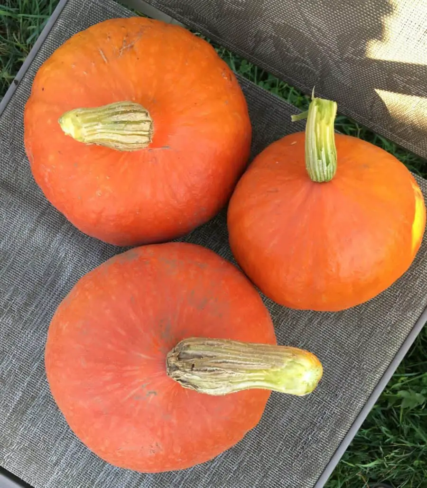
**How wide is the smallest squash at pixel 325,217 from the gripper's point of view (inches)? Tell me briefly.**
6.6 inches wide.

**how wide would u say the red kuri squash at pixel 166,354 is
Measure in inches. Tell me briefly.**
The red kuri squash at pixel 166,354: about 7.6 inches.

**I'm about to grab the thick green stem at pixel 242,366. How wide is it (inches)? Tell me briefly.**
It's about 1.4 inches across.

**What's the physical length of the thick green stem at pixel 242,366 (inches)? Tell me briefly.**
Somewhere around 4.5 inches.

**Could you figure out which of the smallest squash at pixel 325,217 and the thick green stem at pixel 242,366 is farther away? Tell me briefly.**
The smallest squash is the more distant one.

